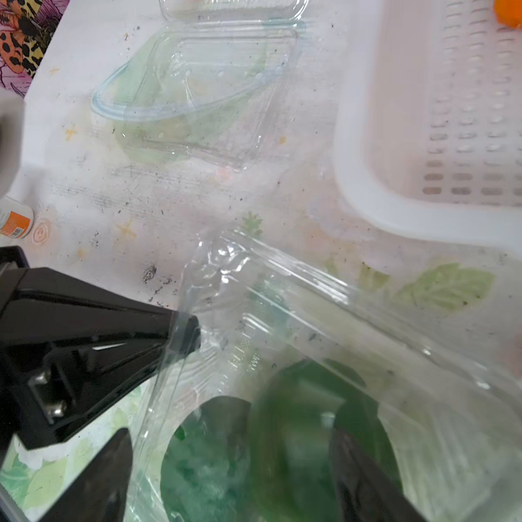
Question: tool tip to the container @ <498, 120>, distance please
(in cm) Just the number.
Answer: 25.0

Question: What direction, left or right, puts the gripper in line with the bottle?
Answer: left

Question: What's the along-axis gap between the gripper tips and the bottle, in cm? Just the number.
Answer: 26.7

